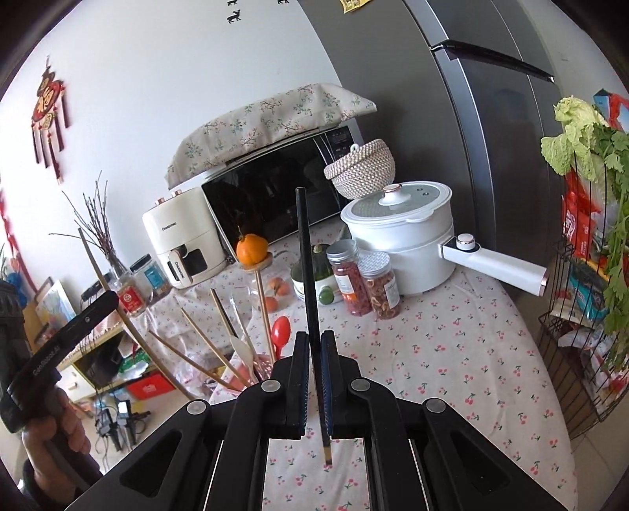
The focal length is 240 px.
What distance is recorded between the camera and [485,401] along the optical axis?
23.2cm

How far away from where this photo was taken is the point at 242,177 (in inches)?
22.79

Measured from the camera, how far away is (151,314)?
2.236ft

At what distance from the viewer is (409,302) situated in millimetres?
455

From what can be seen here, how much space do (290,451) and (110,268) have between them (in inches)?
43.75

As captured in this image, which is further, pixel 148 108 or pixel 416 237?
pixel 148 108

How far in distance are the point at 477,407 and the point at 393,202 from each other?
0.377 m

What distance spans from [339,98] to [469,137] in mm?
350

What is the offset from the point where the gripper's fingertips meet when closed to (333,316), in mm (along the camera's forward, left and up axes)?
(378, -34, -47)

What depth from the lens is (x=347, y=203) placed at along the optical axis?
2.230 ft

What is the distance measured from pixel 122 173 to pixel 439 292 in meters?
1.168

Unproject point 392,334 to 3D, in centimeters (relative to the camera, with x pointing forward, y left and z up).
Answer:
(40.6, -13.3, -10.2)

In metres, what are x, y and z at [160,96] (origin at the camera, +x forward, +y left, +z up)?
(0.612, 0.626, 0.724)

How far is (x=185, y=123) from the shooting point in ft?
2.299

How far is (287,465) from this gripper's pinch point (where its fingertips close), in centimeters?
26.5

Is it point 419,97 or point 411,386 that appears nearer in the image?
point 411,386

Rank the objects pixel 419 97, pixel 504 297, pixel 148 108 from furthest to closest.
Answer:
pixel 148 108, pixel 419 97, pixel 504 297

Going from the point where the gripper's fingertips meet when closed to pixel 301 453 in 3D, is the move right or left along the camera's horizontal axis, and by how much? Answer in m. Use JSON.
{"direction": "left", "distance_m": 0.022}

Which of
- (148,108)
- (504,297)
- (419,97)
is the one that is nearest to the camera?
(504,297)

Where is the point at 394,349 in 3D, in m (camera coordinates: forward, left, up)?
(0.378, -0.131, -0.121)

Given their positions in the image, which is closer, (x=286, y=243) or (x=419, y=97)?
(x=419, y=97)

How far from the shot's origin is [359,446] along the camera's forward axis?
259mm

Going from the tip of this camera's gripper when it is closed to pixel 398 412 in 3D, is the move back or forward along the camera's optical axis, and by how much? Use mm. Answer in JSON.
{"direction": "back", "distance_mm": 68}

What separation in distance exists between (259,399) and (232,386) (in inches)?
11.18

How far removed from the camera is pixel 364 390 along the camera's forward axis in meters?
0.074

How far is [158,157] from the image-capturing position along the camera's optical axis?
722mm

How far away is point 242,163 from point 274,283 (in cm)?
33.0
